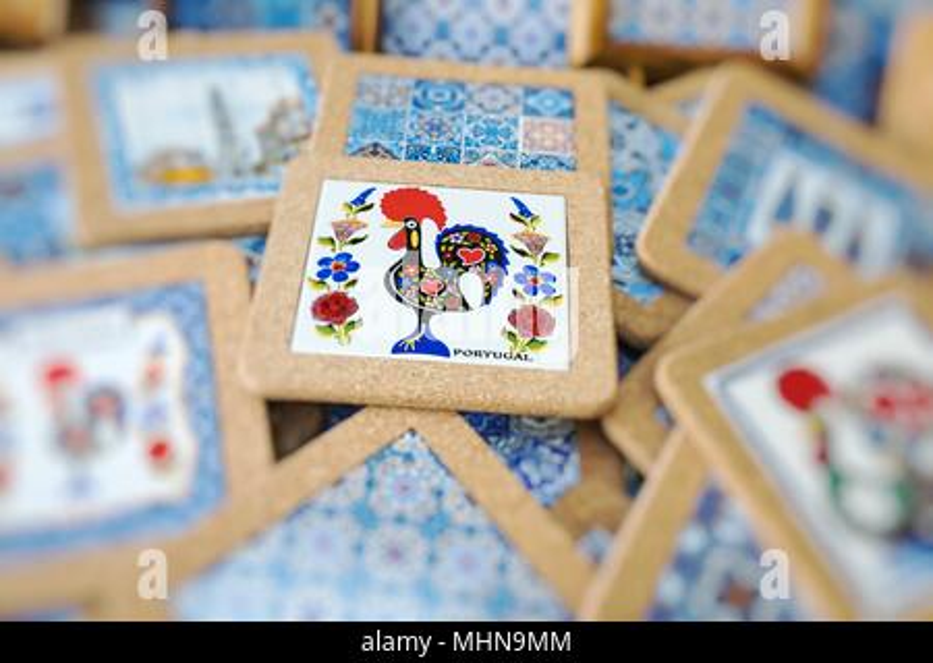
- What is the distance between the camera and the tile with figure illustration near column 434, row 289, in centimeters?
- Approximately 42.0 centimeters
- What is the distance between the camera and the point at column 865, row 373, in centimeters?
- Approximately 41.5 centimeters
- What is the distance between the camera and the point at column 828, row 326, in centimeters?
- Approximately 42.2 centimeters
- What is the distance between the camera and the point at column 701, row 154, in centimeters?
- Approximately 45.3 centimeters
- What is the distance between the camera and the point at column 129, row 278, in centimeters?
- Approximately 41.1 centimeters
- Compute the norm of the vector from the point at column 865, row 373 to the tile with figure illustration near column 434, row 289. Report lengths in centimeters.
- Approximately 11.6 centimeters
